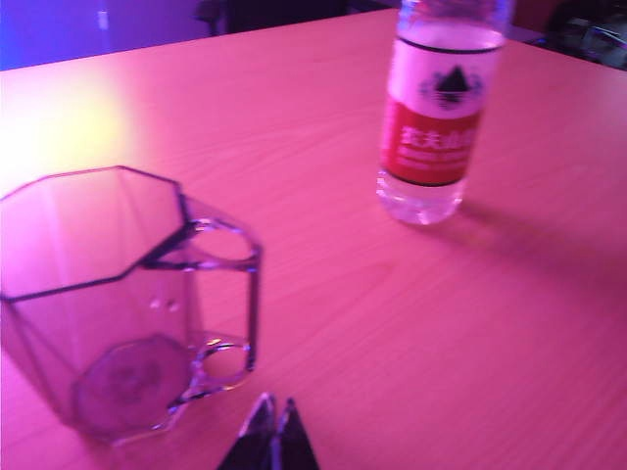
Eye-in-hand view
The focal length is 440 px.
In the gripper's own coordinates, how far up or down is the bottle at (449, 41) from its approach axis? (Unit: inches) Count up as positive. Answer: 2.1
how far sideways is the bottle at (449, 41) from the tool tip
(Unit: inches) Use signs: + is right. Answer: 3.1
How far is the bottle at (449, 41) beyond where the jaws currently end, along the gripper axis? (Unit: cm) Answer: 21.1
